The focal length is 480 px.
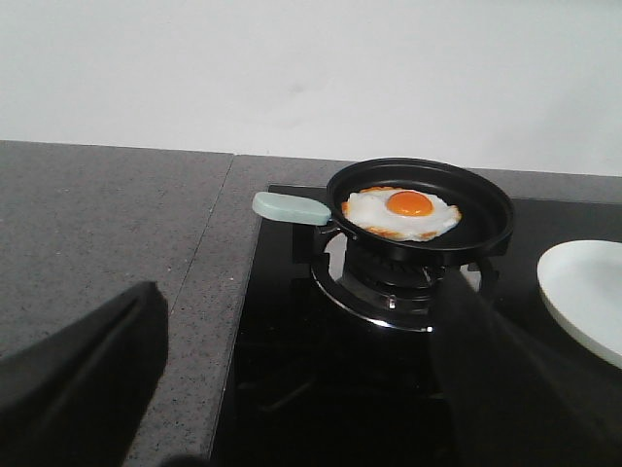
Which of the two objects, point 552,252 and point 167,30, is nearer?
point 552,252

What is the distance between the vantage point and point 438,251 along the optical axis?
0.36 metres

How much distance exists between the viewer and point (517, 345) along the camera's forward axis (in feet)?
0.28

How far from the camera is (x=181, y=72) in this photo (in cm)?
65.0

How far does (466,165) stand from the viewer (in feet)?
2.35

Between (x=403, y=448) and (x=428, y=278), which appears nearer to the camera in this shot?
(x=403, y=448)

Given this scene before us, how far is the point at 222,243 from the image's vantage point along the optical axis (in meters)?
0.51

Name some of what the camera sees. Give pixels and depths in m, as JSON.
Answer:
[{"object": "fried egg", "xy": [402, 212], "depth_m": 0.429}, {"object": "black pan", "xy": [470, 235], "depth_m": 0.422}, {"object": "hob", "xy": [311, 355], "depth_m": 0.374}]

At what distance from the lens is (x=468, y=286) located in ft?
0.35

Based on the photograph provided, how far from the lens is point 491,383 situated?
89mm

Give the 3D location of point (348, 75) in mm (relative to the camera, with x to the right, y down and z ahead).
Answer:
(50, -185, 648)

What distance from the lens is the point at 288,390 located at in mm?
344

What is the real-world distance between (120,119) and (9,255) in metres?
0.28

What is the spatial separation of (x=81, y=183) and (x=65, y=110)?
14.5cm

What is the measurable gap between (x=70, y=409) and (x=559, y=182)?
73.7 centimetres

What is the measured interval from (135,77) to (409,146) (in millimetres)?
397

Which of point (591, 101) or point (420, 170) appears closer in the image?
point (420, 170)

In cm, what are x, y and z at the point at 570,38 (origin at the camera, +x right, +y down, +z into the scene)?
(33.3, -22.4, 62.0)
